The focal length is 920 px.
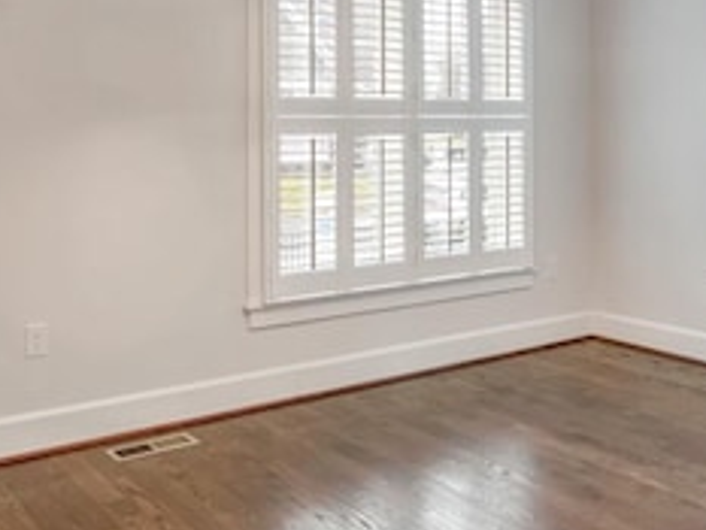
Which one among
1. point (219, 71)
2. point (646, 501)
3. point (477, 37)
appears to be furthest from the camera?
point (477, 37)

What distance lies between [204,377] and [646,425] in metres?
1.91

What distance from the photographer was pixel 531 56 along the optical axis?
198 inches

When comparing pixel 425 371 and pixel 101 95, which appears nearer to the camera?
pixel 101 95

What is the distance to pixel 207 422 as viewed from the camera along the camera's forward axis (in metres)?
4.10

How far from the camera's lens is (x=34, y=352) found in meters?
3.67

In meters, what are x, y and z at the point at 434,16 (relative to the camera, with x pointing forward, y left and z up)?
(4.56, -0.42, 1.27)

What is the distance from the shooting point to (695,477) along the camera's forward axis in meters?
3.49

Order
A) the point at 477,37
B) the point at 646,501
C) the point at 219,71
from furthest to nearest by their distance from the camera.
the point at 477,37 > the point at 219,71 > the point at 646,501

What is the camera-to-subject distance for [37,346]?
12.1 feet

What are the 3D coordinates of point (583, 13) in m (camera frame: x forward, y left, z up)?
(5.23, -1.35, 1.48)

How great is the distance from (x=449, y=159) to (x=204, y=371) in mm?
1638

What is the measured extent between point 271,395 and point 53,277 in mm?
1157

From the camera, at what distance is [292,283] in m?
4.26

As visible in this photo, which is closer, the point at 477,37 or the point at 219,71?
the point at 219,71

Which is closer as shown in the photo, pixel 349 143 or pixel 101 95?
pixel 101 95

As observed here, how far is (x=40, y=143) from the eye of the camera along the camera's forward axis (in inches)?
140

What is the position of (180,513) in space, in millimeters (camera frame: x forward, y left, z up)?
(3209, 572, -803)

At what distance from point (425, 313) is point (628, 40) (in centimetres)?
195

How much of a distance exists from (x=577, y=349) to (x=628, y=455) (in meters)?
1.63

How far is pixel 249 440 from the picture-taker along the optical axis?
3.89m

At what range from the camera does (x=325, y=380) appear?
4.47 metres

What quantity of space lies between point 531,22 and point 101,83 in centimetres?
250
